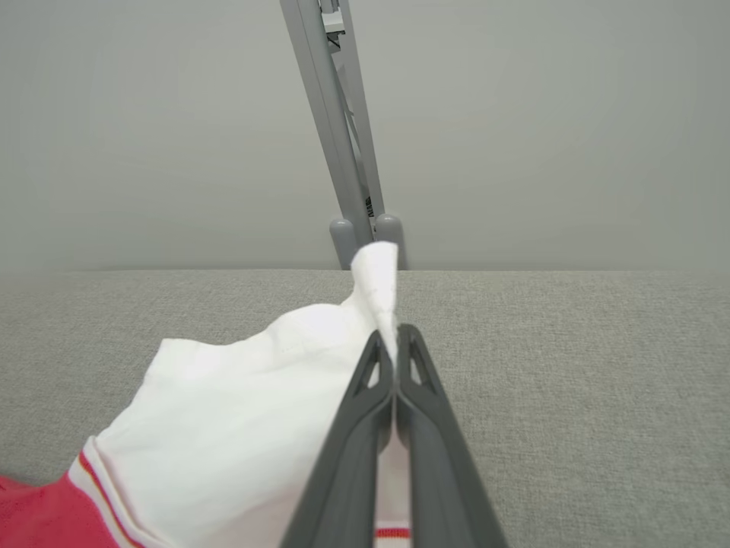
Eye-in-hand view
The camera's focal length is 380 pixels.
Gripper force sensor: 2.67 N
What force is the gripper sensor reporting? The gripper force sensor reports 2.67 N.
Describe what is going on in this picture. A dark grey gripper is pinching a piece of white fabric with red parts and lifting a fold of it. The fabric lies on a grey, textured surface. Behind it is a plain pale grey background with a grey metal structure rising at a slant.
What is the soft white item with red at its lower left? A piece of fabric, possibly a garment
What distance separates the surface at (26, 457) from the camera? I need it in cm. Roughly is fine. The camera is separated from the surface at (26, 457) by 23 centimetres.
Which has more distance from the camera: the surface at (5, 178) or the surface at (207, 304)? Of the two, the surface at (207, 304) and the surface at (5, 178), the farther is the surface at (5, 178).
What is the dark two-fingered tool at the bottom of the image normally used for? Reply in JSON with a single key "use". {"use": "gripping and holding objects"}
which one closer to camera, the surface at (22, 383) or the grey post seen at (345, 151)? Of the surface at (22, 383) and the grey post seen at (345, 151), the shallower in depth is the surface at (22, 383).
